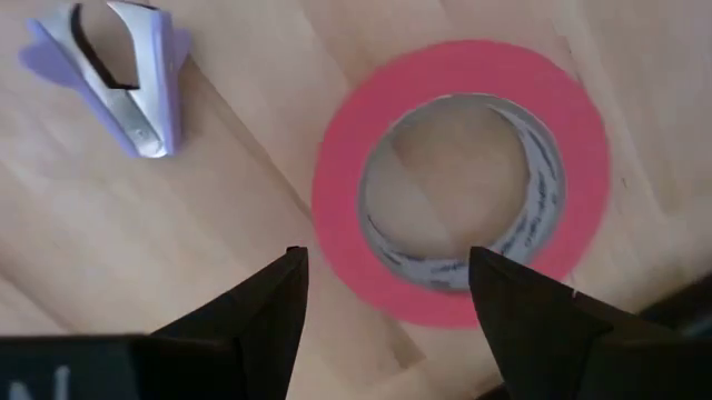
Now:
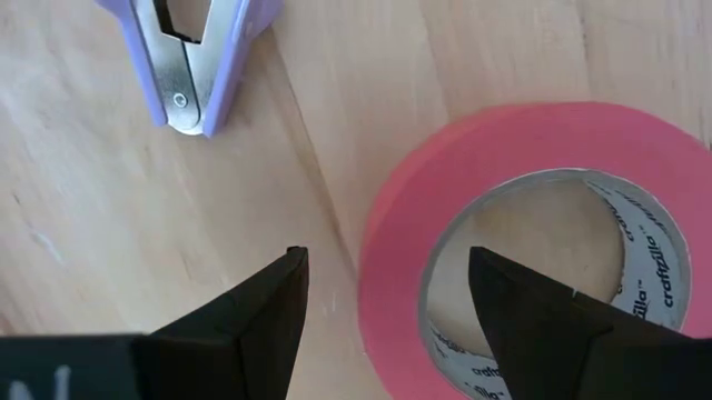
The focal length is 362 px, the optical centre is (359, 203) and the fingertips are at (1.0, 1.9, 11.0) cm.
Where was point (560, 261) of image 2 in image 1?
[475, 167]
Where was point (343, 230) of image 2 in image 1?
[298, 193]
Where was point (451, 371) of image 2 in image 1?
[408, 274]
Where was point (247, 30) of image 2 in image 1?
[170, 69]
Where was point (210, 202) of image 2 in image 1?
[192, 201]
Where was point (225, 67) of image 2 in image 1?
[164, 100]
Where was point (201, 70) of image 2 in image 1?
[148, 107]
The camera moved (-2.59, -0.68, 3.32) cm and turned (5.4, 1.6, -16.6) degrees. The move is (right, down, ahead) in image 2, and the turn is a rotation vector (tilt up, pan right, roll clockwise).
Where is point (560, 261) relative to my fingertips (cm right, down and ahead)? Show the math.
Same point in image 1: (475, 167)
Lens distortion: small
Without the rotation = (475, 167) rotated by (-5.4, -1.6, 16.6) degrees = (465, 234)
Shift in x = 465 − 560 = -95 px
Pixels from centre = 465 − 359 = 106 px
Depth = (focal length × move right − pixels from centre × move ahead) / shift = (362 × (-2.59) − 106 × 3.32) / (-95) = (-937.58 − 351.92) / (-95) = -1289.5 / (-95) = 13.6 cm
Right of the camera = (x − centre x) × depth / focal length = (560 − 359) × 13.6 / 362 = 7.6 cm
Down from the camera = (y − centre y) × depth / focal length = (261 − 203) × 13.6 / 362 = 2.2 cm
From the fingertips = (right, down, depth) − fingertips = (7.6, 2.2, 13.6) − (1.0, 1.9, 11.0) = (6.6, 0.3, 2.6) cm
If I closed now, would that point be between the fingertips? no
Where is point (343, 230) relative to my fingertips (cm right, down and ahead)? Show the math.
Same point in image 1: (298, 193)
Lens distortion: small
Without the rotation = (298, 193) rotated by (-5.4, -1.6, 16.6) degrees = (288, 208)
Shift in x = 288 − 343 = -55 px
Pixels from centre = 288 − 359 = -71 px
Depth = (focal length × move right − pixels from centre × move ahead) / shift = (362 × (-2.59) − (-71) × 3.32) / (-55) = (-937.58 − (-235.72)) / (-55) = -701.86 / (-55) = 12.8 cm
Right of the camera = (x − centre x) × depth / focal length = (343 − 359) × 12.8 / 362 = -0.6 cm
Down from the camera = (y − centre y) × depth / focal length = (230 − 203) × 12.8 / 362 = 1.0 cm
From the fingertips = (right, down, depth) − fingertips = (-0.6, 1.0, 12.8) − (1.0, 1.9, 11.0) = (-1.6, -0.9, 1.8) cm
If I closed now, would that point be between the fingertips? no
